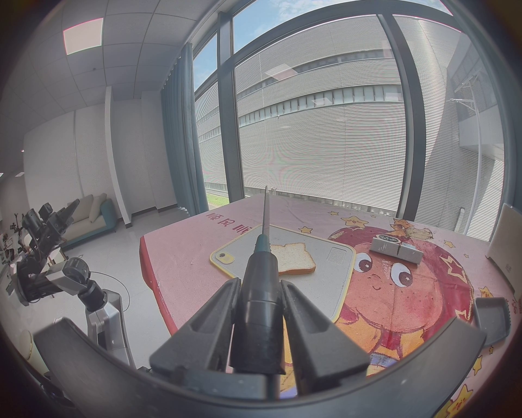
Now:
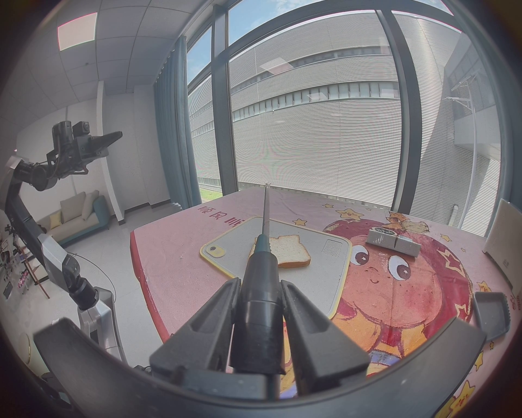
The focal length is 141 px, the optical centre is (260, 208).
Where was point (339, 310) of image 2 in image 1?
[342, 315]
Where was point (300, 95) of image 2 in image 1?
[305, 101]
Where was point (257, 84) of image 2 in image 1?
[262, 90]
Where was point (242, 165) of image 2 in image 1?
[249, 171]
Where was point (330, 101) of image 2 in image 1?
[335, 105]
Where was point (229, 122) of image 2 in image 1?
[236, 128]
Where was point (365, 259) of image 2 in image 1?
[368, 266]
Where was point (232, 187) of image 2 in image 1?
[238, 193]
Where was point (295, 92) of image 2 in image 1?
[300, 97]
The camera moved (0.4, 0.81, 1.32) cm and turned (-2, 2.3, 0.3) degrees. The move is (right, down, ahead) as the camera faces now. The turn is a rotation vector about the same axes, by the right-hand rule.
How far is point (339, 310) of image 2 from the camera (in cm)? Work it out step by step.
Same point in image 1: (342, 315)
Lens distortion: too large to triangulate
Depth by eye ≈ 13.7 cm
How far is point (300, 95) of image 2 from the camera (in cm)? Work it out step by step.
Same point in image 1: (305, 101)
Lens distortion: too large to triangulate
Depth by eye ≈ 76.5 cm
